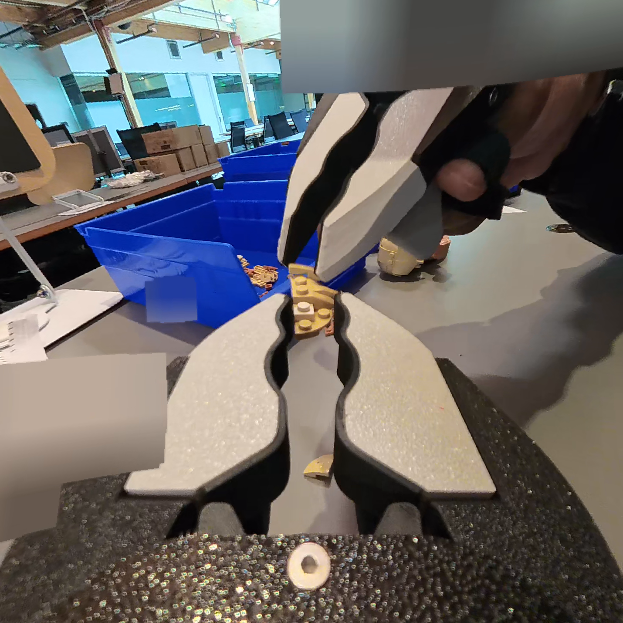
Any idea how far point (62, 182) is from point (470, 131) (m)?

About 2.105 m apart.

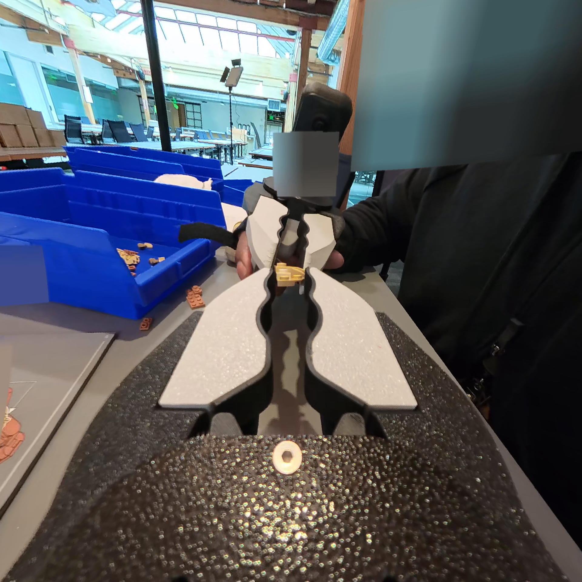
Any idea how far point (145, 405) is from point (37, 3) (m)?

About 7.843 m apart.

